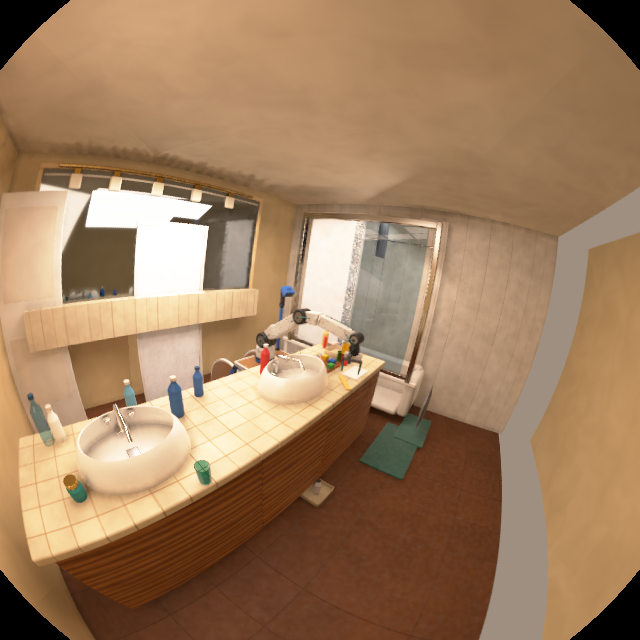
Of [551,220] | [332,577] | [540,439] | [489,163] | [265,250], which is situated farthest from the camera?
[265,250]

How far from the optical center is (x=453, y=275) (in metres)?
2.63

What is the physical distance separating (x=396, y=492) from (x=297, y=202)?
400.5 centimetres

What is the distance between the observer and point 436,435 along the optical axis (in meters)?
2.44

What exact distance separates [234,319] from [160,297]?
1.38 meters

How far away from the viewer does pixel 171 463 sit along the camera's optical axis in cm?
67.2

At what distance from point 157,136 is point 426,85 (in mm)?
1862

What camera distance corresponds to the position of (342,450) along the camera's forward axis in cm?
196.3

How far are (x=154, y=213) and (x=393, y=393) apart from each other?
3461 millimetres

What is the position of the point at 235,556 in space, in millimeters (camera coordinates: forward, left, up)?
(937, 521, -1459)

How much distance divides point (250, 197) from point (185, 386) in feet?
8.02

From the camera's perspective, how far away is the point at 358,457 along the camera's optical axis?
6.753 feet

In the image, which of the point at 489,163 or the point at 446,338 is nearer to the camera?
the point at 489,163

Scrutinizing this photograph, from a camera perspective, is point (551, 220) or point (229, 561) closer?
point (229, 561)

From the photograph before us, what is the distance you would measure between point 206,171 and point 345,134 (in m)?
1.75

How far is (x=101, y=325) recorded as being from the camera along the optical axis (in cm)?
155.5

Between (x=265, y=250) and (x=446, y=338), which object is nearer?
(x=446, y=338)

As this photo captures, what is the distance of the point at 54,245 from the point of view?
1051 millimetres

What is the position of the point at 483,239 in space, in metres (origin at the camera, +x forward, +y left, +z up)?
(2.347, -1.943, 0.956)

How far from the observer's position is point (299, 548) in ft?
3.57

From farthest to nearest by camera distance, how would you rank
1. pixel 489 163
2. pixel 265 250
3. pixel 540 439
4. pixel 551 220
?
pixel 265 250 → pixel 540 439 → pixel 551 220 → pixel 489 163

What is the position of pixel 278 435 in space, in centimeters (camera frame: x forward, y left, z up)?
(104.9, 19.5, -54.2)

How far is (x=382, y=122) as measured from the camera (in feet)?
3.50
